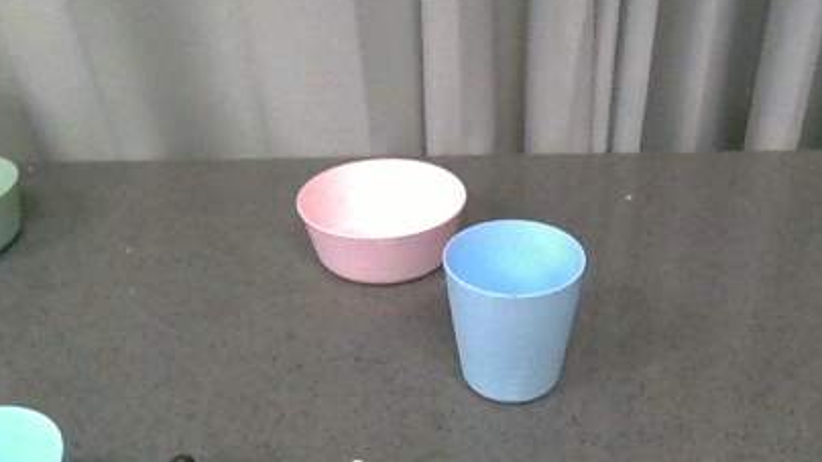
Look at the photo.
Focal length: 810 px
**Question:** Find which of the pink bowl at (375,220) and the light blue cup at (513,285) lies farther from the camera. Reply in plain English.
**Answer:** The pink bowl lies farther out.

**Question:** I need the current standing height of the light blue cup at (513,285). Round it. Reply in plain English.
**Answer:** It's 0.08 m tall.

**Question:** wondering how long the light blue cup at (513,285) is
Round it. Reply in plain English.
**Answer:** I make the light blue cup at (513,285) about 0.10 m.

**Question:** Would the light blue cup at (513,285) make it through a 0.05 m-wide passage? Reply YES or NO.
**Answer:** NO

